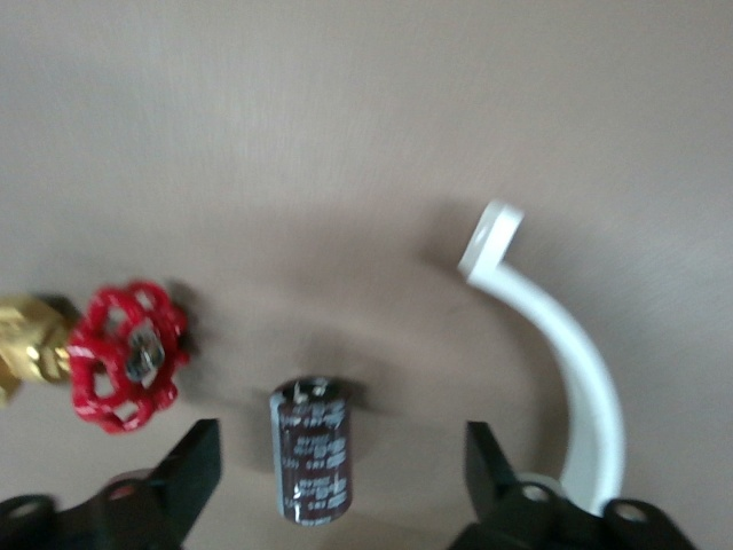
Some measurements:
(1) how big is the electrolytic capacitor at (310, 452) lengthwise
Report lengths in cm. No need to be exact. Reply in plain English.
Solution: The span of the electrolytic capacitor at (310, 452) along its longest direction is 5 cm.
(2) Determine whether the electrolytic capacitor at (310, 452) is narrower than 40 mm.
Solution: Yes
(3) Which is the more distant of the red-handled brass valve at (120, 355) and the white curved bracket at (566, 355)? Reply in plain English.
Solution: Between the white curved bracket at (566, 355) and the red-handled brass valve at (120, 355), the one that lies farther from the camera is the white curved bracket.
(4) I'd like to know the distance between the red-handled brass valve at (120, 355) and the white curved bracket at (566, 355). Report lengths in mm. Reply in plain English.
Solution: The estimated distance from the white curved bracket at (566, 355) to the red-handled brass valve at (120, 355) is 148 mm.
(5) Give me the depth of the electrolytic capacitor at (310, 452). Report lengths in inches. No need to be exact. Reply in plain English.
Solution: From the lens, the electrolytic capacitor at (310, 452) is about 6 in away.
